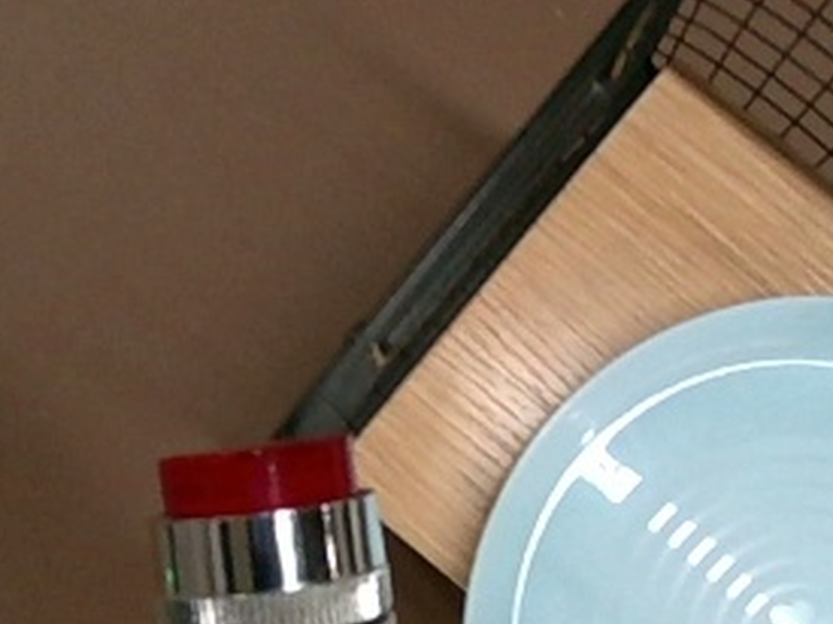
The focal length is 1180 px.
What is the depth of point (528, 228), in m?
0.329
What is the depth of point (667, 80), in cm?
32.5
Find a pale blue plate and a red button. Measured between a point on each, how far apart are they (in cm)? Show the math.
Pale blue plate: pixel (819, 616), depth ≈ 31.7 cm
Red button: pixel (286, 474), depth ≈ 13.1 cm
Gap across the image ≈ 13.2 cm
Depth gap = 31.7 - 13.1 = 18.6 cm
Distance = √(gap across the image² + depth gap²) = √(13.2² + 18.6²) = 22.8 cm
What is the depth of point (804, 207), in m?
0.323
